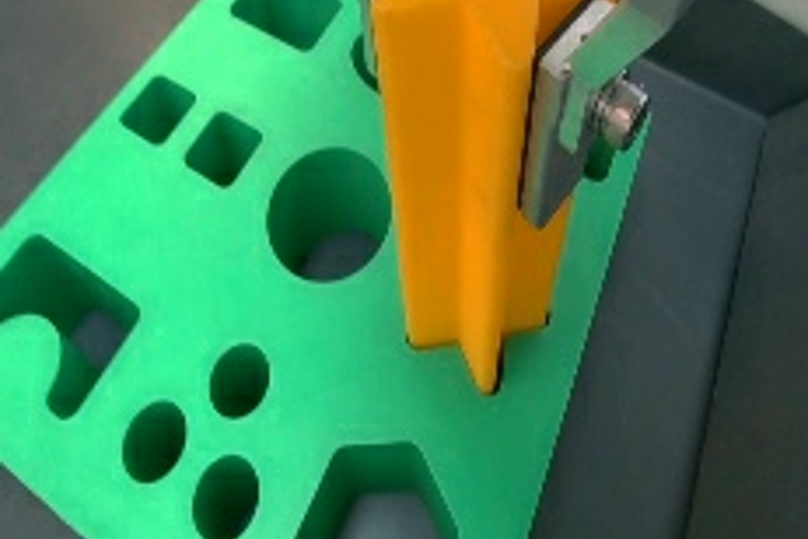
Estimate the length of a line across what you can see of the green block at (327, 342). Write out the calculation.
Actual size ≈ 22.8 cm
Opposite edges: (55, 169), (539, 478)
Apparent size = √((539 - 55)² + (478 - 169)²) = 574 px
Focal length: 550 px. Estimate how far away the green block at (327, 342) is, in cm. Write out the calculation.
Depth = focal length × actual size / apparent size = 550 × 22.8 / 574 = 21.8 cm
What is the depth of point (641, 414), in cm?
25.4
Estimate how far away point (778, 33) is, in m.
0.30
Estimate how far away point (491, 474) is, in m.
0.19
